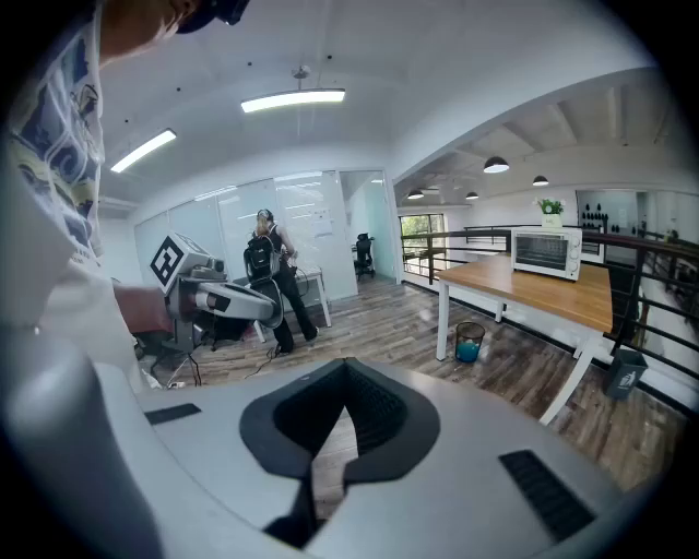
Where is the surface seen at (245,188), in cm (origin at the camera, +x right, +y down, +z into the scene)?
(-203.4, -171.7, 267.3)

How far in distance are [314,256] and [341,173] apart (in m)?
1.88

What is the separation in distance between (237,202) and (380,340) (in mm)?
3428

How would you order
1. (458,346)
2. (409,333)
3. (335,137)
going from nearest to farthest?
(458,346), (409,333), (335,137)

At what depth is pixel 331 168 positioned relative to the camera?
3.08m

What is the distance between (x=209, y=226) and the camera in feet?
8.47

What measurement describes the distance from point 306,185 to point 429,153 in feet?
7.83

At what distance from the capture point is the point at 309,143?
2816 millimetres

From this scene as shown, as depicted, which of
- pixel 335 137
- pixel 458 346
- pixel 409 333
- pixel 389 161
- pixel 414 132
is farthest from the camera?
pixel 389 161

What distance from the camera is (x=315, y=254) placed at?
10.803 feet

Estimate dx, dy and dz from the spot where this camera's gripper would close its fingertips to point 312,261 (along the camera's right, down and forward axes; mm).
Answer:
(-743, -359, 3186)

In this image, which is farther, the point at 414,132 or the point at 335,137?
the point at 335,137

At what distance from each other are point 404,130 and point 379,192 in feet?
4.98

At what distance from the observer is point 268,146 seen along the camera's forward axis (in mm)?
2607

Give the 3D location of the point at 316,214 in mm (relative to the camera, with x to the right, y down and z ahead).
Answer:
(-682, -1257, 3192)

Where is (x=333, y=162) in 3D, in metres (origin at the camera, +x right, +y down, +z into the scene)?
(-0.340, -2.405, 3.056)

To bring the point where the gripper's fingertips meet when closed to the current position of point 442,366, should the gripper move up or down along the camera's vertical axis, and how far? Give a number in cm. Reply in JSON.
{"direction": "down", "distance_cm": 70.3}

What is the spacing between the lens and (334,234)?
3373 mm

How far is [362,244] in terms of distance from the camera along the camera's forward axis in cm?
445.0

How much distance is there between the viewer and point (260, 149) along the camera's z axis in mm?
2577

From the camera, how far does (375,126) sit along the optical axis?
3028 mm

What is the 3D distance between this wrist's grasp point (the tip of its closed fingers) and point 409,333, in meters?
1.89

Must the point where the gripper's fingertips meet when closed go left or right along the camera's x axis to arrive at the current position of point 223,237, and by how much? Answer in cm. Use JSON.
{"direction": "left", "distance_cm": 242.8}

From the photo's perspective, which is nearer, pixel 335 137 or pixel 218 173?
pixel 218 173

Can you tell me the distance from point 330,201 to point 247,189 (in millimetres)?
1683

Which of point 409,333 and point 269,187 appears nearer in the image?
point 409,333

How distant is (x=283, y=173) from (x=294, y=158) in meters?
0.38
